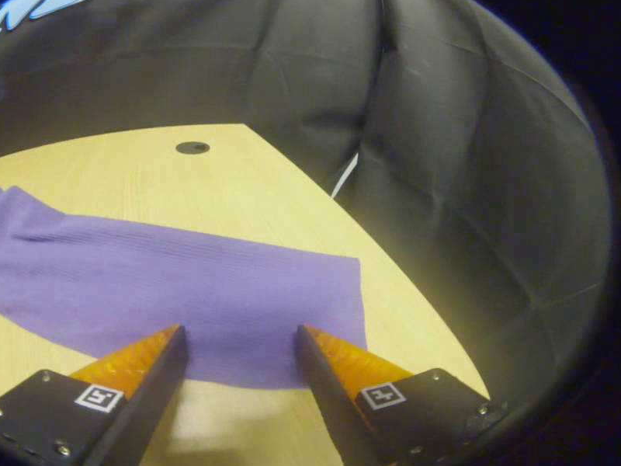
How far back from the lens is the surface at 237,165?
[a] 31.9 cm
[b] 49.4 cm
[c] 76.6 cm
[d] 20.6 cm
a
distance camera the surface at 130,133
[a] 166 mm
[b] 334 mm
b
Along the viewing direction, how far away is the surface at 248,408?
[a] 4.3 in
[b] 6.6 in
a
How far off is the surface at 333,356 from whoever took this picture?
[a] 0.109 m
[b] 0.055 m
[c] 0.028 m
a
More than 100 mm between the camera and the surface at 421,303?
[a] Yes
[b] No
a
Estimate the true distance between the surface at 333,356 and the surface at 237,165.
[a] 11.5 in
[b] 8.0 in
a
